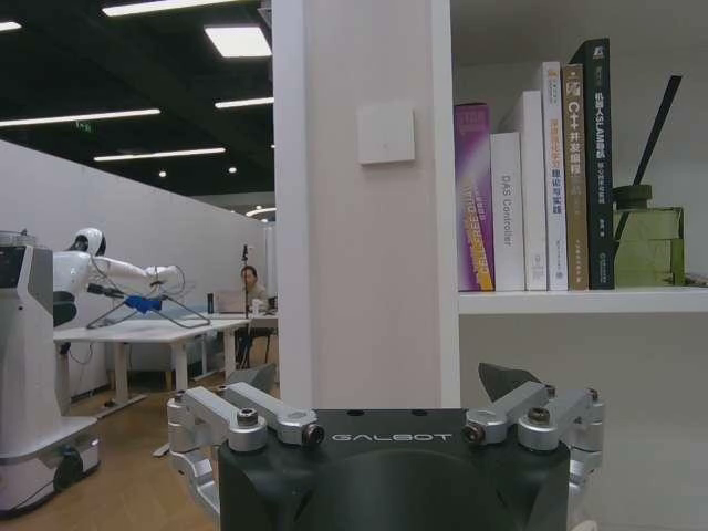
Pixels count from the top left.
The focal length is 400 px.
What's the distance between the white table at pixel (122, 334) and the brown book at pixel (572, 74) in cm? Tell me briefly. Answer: Straight line: 299 centimetres.
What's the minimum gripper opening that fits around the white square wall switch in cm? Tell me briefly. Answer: Somewhere near 9 centimetres.
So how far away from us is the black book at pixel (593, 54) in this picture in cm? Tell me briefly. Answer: Looks like 43 centimetres.
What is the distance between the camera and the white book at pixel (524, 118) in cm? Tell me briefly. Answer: Somewhere near 44 centimetres.
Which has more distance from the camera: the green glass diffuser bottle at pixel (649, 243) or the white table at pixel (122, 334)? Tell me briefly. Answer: The white table, I'd say.
